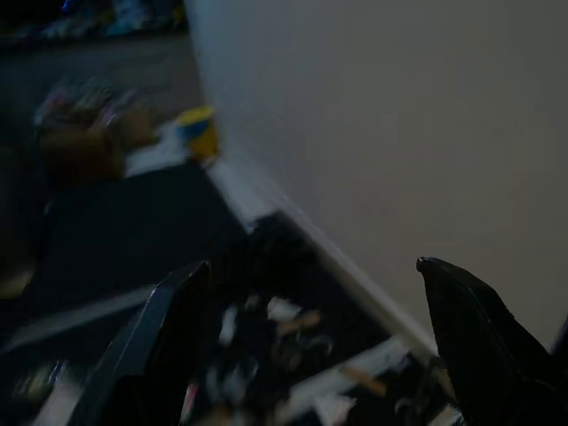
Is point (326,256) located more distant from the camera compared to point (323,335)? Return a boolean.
true
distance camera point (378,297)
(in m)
0.878 m
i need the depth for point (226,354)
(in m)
0.849 m
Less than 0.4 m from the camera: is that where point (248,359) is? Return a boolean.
false
